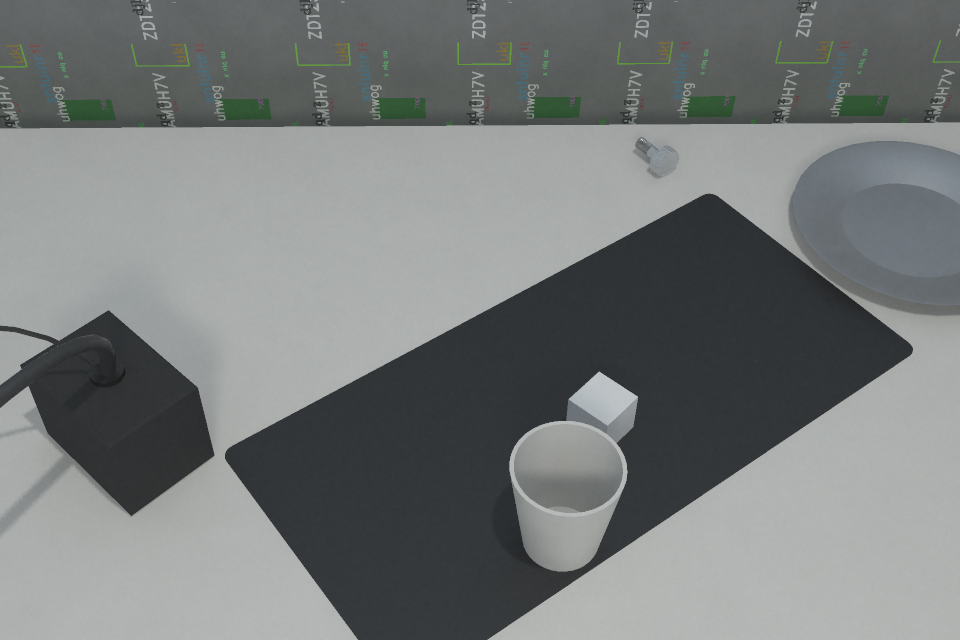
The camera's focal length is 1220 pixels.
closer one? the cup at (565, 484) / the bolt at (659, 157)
the cup
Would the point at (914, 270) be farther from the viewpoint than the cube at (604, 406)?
yes
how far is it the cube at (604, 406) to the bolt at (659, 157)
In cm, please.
33.2 centimeters
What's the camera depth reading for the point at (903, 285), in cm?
108.1 centimeters
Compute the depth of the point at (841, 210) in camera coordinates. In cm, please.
115.9 centimeters
